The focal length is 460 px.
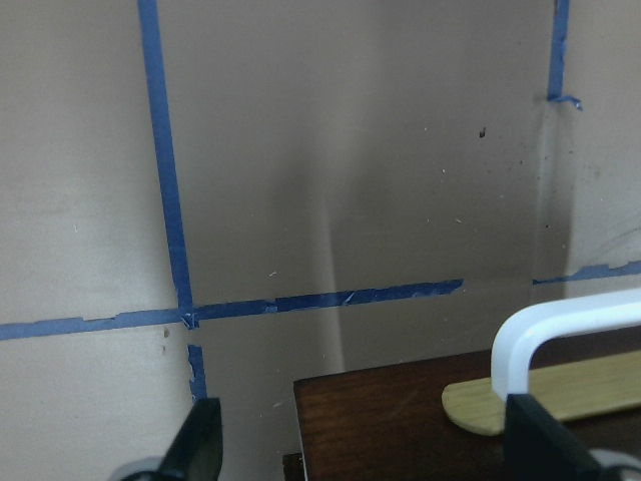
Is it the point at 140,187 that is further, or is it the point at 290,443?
the point at 290,443

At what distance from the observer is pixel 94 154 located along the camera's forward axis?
265mm

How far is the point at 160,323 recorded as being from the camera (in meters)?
0.295

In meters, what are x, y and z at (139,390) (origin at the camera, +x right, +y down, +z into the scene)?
(-0.120, 0.097, 0.304)

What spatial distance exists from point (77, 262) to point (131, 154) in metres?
0.073

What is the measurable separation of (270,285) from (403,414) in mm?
142

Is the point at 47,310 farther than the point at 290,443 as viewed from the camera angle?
No

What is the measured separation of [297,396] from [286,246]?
0.120 m

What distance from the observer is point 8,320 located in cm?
28.0

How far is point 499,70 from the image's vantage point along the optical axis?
28.8cm

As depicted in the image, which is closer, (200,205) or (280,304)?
(200,205)

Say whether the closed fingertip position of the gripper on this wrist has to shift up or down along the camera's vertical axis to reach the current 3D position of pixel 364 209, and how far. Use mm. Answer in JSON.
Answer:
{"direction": "up", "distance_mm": 78}

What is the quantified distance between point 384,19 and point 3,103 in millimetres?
217

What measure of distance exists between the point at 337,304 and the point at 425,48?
0.168 metres

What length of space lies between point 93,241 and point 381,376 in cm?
18.8

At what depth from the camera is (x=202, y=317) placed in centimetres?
29.8

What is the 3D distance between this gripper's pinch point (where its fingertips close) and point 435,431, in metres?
0.033

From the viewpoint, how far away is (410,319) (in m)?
0.320

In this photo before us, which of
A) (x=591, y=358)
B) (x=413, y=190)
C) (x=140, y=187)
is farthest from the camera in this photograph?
(x=413, y=190)

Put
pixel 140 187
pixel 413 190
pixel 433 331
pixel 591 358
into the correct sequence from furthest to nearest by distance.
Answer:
pixel 433 331 > pixel 413 190 > pixel 140 187 > pixel 591 358

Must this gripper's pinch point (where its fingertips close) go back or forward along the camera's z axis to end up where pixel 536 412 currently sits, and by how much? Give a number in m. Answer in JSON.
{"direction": "back", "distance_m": 0.030}

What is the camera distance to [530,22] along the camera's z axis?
28.3 cm

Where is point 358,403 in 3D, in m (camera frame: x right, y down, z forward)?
(0.014, 0.064, 0.186)

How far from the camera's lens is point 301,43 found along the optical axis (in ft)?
0.876

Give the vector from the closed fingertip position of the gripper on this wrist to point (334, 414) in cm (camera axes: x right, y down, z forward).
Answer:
(-0.8, 1.0, 2.3)

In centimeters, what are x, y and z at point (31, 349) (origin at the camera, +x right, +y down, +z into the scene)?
(-18.0, 6.6, 28.6)

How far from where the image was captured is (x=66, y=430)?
0.303 m
